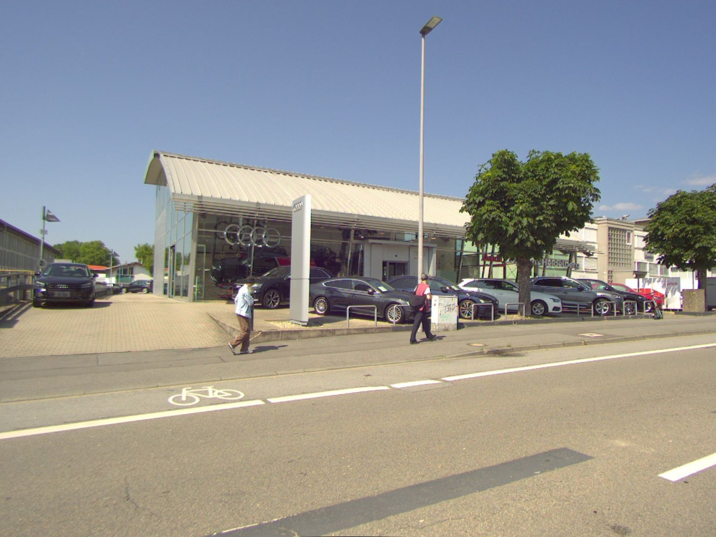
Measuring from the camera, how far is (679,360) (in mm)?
8742

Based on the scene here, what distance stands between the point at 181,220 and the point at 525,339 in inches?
653

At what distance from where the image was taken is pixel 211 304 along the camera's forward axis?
55.6 ft

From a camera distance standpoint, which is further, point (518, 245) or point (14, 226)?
point (14, 226)

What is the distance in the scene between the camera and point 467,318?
14.8 m

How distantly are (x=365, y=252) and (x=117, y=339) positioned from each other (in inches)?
531

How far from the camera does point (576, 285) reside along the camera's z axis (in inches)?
807

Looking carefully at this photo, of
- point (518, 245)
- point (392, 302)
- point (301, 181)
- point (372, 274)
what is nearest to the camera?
point (392, 302)

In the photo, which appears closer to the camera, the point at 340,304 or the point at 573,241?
the point at 340,304

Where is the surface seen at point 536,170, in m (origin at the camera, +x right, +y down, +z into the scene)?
(6.55, -3.46, 16.28)

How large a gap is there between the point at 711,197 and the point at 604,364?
21414 millimetres

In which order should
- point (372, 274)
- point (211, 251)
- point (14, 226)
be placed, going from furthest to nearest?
point (211, 251) > point (14, 226) > point (372, 274)

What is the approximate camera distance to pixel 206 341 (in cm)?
1093

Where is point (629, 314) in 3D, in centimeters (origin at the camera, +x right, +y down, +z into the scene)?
(1185, 194, 1931)

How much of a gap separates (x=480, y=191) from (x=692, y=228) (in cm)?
1413

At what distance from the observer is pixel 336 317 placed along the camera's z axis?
565 inches

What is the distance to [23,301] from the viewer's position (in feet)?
51.0

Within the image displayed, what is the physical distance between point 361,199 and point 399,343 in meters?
14.5

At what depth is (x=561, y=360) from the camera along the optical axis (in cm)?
872

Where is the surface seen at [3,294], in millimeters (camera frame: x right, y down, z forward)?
(-13263, 946, 16364)

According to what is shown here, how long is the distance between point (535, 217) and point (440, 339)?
7286 mm

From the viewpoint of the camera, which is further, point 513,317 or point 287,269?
point 513,317

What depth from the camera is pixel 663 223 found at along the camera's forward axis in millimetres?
24531
